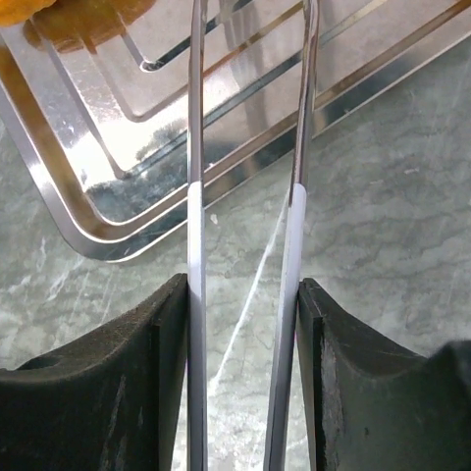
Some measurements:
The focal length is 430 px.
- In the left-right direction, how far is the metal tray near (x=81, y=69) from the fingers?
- 10.1 cm to the left
